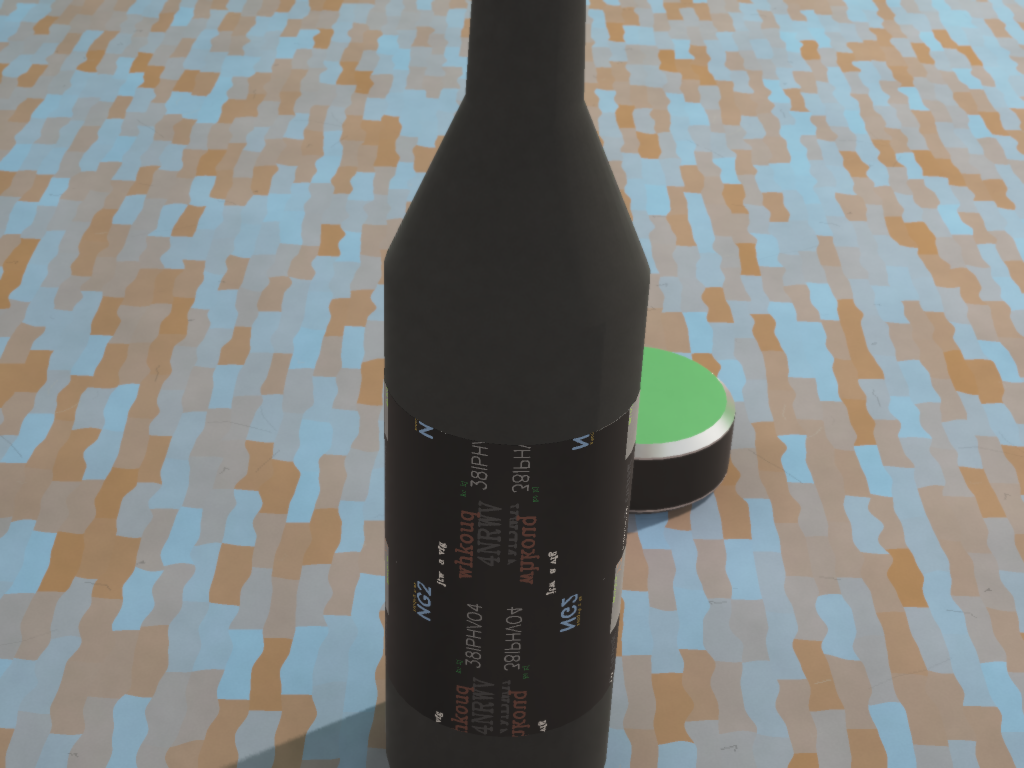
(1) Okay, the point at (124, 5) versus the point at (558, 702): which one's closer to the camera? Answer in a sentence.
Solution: The point at (558, 702) is closer.
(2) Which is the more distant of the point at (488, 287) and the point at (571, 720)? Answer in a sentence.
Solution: It would be the point at (571, 720).
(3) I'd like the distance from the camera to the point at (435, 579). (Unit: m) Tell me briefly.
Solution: 0.501 m.
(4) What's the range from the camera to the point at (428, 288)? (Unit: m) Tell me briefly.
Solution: Looks like 0.456 m.
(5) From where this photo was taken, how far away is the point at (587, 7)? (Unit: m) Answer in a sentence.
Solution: The point at (587, 7) sits about 1.209 m away.
